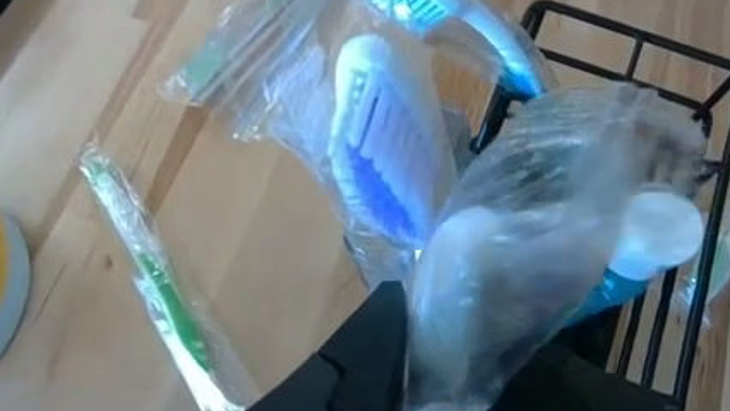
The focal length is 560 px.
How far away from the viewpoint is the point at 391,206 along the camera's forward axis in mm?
91

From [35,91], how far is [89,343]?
0.471 feet

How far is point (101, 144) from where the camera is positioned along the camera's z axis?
284mm

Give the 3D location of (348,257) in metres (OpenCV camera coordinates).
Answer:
(-0.007, 0.024, 0.257)

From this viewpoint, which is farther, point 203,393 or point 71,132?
point 71,132

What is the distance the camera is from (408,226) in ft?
0.30

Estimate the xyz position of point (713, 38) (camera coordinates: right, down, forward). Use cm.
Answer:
(19.4, -9.3, 30.5)

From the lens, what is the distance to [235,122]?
0.945 feet

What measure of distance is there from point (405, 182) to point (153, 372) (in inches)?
7.58

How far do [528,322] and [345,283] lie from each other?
7.09 inches

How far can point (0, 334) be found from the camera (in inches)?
9.22

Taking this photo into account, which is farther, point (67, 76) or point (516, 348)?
point (67, 76)

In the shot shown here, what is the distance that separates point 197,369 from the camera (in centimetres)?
22.9

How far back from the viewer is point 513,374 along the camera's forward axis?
0.232 ft

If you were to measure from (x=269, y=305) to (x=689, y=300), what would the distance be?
0.18 m

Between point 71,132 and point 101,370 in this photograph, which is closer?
point 101,370

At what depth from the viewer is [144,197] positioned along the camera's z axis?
272 mm

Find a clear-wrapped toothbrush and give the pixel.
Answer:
[509, 250]
